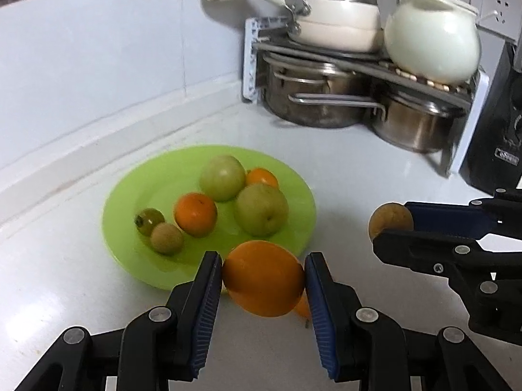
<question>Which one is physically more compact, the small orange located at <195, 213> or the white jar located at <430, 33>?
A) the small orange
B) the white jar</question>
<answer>A</answer>
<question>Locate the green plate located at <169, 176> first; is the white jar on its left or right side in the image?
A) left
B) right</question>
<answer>B</answer>
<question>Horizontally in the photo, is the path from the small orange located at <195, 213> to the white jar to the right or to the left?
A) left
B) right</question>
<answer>B</answer>
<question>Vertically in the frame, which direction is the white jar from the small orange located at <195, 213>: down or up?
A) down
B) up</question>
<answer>B</answer>
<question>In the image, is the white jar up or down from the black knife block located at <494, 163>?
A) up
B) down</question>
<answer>A</answer>
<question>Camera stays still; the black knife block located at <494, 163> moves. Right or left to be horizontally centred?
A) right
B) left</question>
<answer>B</answer>
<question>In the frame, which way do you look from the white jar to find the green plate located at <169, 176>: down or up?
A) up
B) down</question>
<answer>B</answer>
